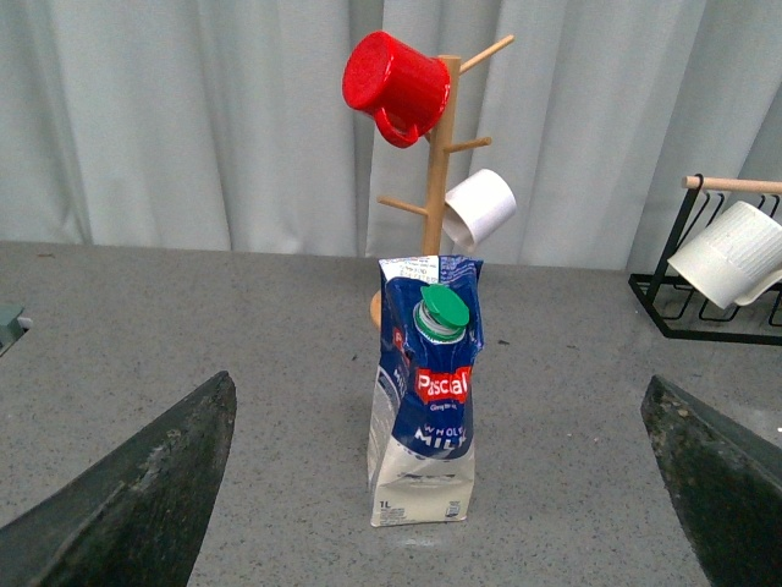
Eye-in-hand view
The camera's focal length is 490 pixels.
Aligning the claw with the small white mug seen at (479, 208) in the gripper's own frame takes 0.084 m to the right and 0.106 m down.
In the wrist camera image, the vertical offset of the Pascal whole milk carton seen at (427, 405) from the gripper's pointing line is 0.122 m down.
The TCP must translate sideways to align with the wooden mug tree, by 0.041 m to the right.
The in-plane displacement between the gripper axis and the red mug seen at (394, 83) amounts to 0.007 m to the left and 0.022 m up.
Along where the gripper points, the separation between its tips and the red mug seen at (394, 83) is 0.352 m.
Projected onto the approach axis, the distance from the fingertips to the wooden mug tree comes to 0.408 m.
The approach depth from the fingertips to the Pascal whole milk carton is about 0.131 m.
